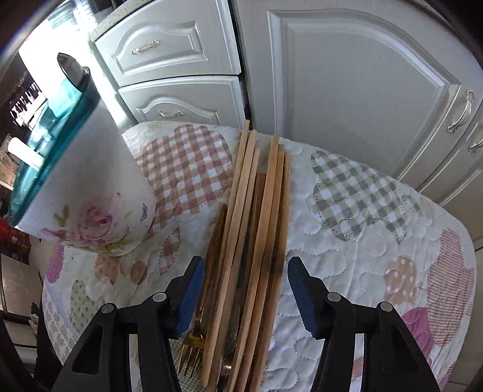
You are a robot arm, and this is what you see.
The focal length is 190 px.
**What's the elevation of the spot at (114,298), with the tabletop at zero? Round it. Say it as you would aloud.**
Zero centimetres.

